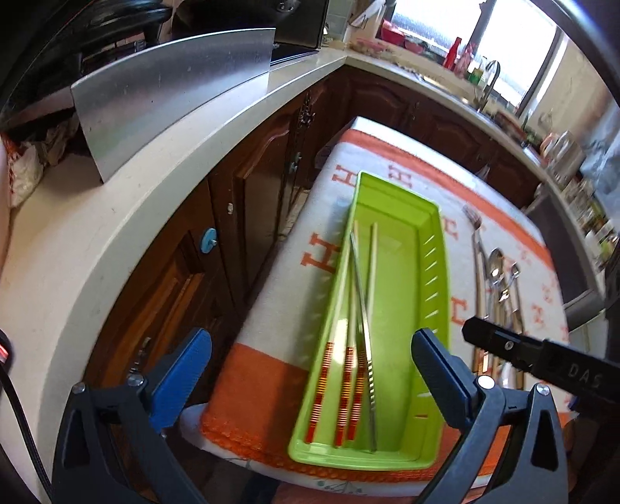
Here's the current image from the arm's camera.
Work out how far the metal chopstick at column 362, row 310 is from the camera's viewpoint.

224 millimeters.

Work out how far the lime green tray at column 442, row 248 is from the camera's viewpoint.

241 millimeters.

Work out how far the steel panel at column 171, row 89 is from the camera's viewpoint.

151 millimeters.

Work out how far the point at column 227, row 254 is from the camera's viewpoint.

415 millimeters.

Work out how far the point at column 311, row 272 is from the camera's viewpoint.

242 millimeters.

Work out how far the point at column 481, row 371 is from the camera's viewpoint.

211 millimeters.

